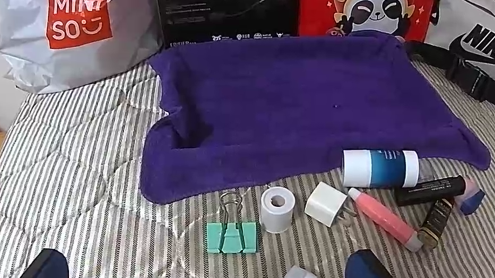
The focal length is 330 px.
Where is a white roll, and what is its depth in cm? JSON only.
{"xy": [277, 207], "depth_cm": 26.4}
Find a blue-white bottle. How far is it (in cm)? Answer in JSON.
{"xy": [379, 168], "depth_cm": 27.6}
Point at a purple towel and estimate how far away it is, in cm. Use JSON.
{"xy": [298, 101], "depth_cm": 39.0}
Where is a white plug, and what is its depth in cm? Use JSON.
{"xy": [325, 204], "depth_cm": 26.6}
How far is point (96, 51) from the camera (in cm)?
41.2
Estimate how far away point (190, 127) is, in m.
0.342
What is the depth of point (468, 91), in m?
0.388
